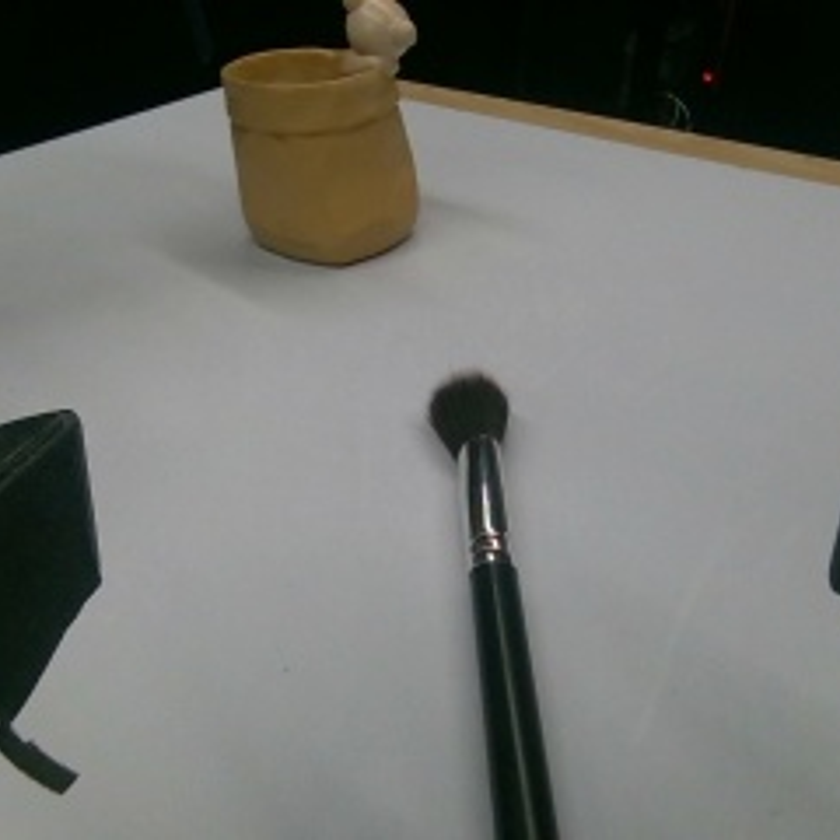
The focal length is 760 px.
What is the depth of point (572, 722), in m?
0.16
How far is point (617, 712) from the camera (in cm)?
16.4
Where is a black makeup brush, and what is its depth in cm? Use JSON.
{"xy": [467, 411], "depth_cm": 22.7}
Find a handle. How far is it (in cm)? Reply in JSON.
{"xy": [509, 691], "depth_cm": 15.8}
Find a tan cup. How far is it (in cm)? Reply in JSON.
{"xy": [327, 183], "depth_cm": 32.1}
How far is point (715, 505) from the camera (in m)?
0.21
